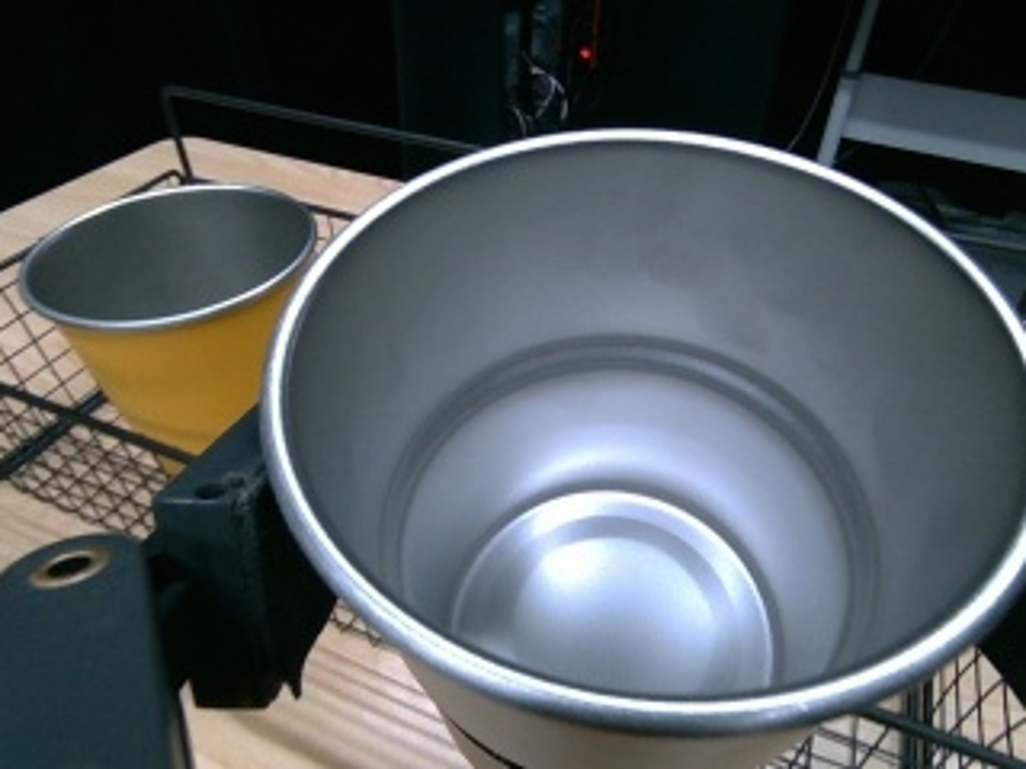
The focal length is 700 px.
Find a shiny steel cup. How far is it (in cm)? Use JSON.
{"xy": [658, 414], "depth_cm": 11.1}
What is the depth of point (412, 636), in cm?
4.9
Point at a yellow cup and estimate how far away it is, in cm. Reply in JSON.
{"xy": [158, 280], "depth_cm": 25.3}
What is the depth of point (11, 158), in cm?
111.7
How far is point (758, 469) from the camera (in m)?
0.10
